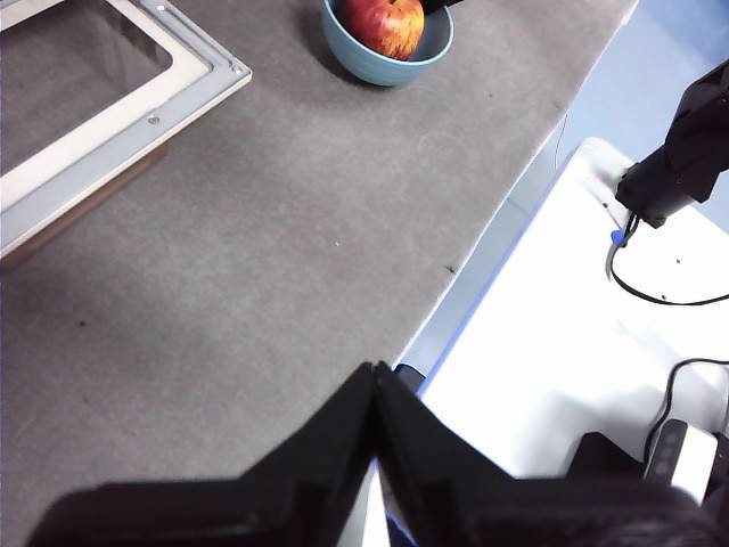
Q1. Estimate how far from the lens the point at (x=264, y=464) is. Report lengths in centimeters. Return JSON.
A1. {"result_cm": 8}

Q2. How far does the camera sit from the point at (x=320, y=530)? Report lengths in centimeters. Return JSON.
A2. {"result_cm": 7}

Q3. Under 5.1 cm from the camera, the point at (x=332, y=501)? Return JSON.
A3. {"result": false}

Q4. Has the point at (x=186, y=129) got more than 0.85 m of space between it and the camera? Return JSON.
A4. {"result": false}

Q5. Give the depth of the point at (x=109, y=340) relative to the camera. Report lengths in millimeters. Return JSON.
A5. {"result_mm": 336}

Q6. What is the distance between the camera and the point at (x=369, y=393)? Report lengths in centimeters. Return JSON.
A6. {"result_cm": 11}

